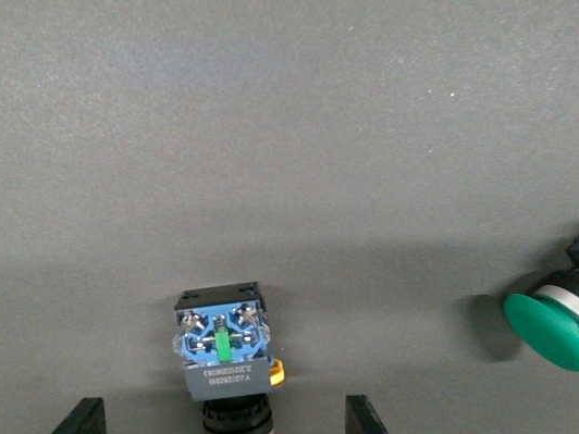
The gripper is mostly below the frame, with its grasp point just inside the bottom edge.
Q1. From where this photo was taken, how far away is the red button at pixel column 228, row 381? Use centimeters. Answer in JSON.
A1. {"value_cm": 17}

